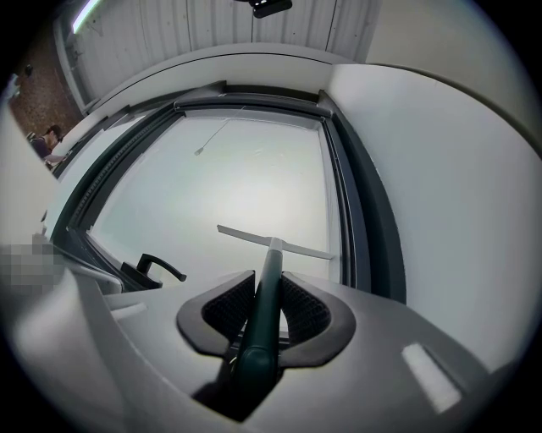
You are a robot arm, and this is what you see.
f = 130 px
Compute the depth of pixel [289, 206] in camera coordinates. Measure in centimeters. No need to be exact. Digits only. 32
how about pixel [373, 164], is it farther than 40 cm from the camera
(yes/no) No
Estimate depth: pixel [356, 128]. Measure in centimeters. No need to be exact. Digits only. 36
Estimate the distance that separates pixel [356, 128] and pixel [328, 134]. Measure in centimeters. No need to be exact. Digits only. 10
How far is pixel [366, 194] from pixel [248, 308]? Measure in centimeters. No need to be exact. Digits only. 29
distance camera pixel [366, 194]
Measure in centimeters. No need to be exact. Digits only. 23
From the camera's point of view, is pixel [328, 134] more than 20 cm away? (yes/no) Yes
